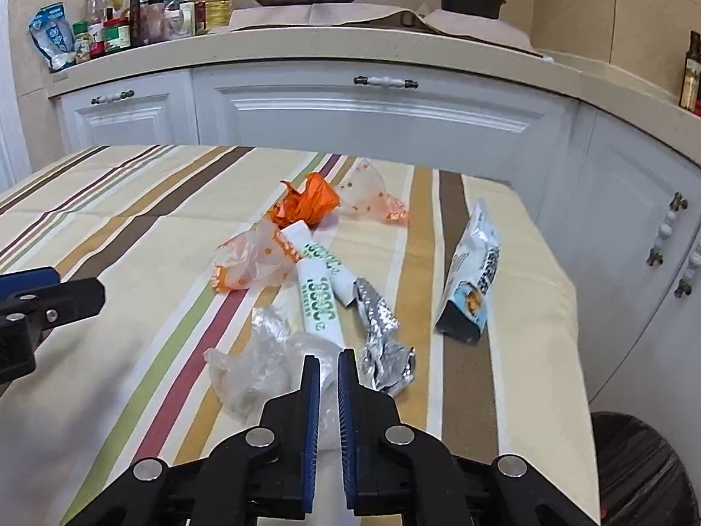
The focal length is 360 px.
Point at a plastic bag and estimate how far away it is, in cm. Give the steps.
Location: (363, 195)
Edges: (352, 215), (386, 189)
Size in pixels = √((386 − 352)² + (215 − 189)²) = 43 px
Actual size ≈ 3.9 cm
Distance from the camera = focal length × actual size ÷ size in pixels = 360 × 3.9 ÷ 43 = 32.7 cm
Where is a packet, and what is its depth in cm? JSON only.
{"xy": [462, 320], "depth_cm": 19.4}
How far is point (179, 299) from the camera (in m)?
0.231
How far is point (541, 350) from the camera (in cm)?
19.4
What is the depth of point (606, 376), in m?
0.474
